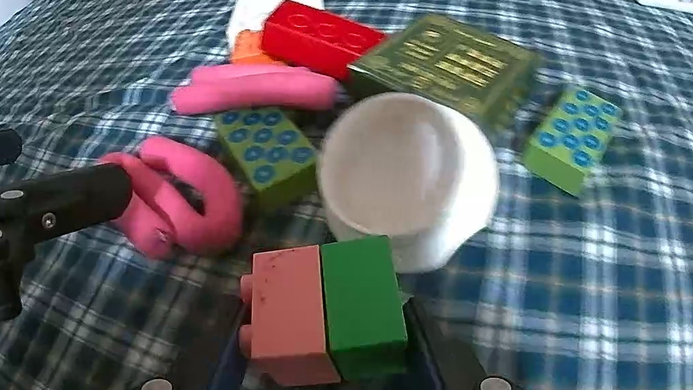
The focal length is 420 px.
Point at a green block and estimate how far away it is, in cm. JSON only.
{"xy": [362, 302], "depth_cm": 10.2}
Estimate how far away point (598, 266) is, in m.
0.133
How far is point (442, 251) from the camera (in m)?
0.132
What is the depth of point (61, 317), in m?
0.147
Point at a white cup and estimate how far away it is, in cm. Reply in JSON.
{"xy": [408, 171], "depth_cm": 13.6}
